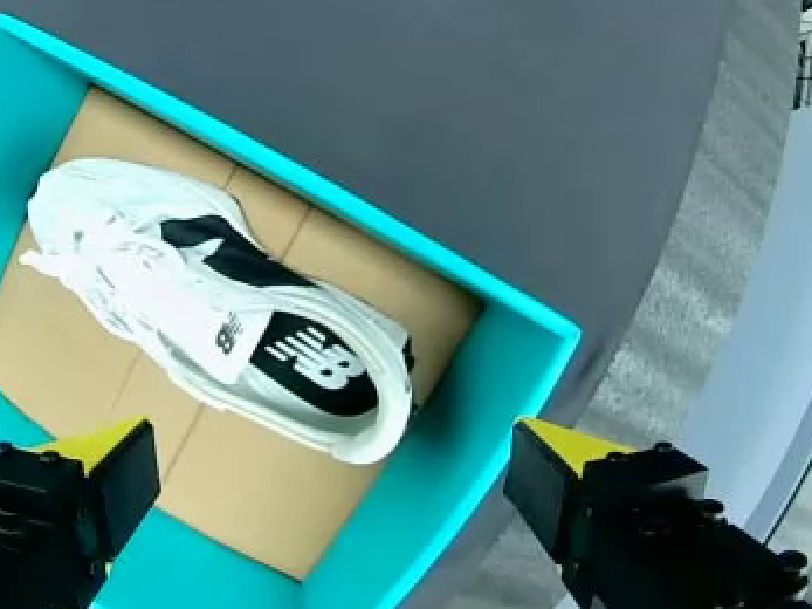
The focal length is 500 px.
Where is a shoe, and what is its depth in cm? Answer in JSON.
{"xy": [155, 249], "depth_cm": 26.2}
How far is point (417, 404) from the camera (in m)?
0.355
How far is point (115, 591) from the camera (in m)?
0.239
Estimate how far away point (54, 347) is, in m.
0.357
